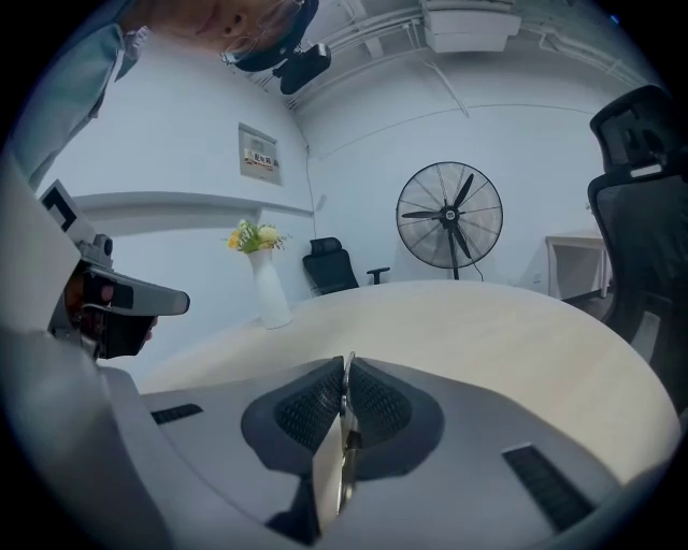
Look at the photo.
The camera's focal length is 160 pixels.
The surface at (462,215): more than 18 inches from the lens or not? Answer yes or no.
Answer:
Yes
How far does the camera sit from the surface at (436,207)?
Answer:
Roughly 42.6 inches.
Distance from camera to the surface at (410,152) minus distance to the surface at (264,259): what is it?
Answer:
About 34.1 inches further away.
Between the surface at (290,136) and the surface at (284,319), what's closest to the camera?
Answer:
Going with the surface at (284,319).
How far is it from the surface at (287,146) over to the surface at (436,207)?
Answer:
I'd say 65.2 inches.
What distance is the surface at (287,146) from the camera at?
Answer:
It's roughly 56.5 inches from the lens.
